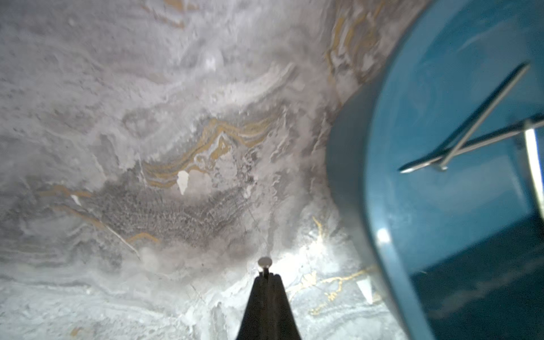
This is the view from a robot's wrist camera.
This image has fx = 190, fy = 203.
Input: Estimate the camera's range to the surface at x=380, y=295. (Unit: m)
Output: 0.123
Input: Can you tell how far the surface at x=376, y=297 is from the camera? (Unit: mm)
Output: 123
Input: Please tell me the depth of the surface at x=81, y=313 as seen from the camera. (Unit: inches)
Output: 4.6
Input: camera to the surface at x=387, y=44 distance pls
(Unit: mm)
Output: 103
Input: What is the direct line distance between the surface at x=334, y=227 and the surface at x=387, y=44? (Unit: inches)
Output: 4.0
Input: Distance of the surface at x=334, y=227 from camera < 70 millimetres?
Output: No.
